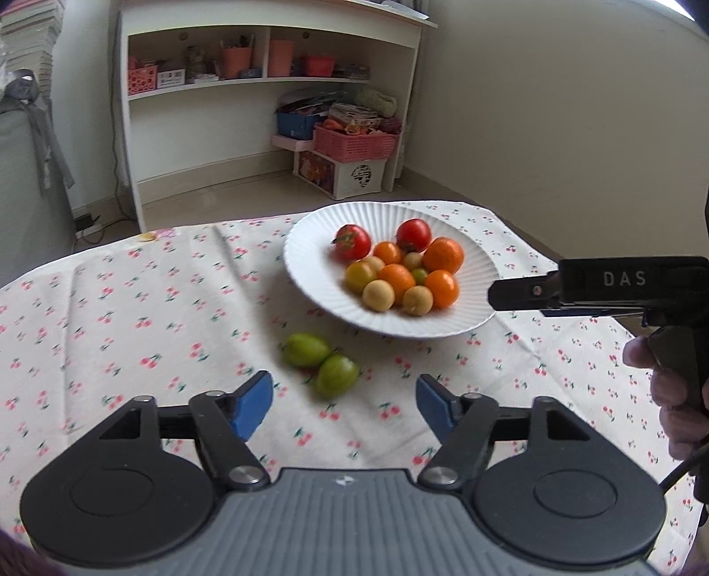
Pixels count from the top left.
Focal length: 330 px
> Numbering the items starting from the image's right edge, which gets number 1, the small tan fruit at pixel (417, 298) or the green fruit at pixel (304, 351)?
the small tan fruit
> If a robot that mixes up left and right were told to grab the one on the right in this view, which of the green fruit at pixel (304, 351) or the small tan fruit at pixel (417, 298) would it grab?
the green fruit
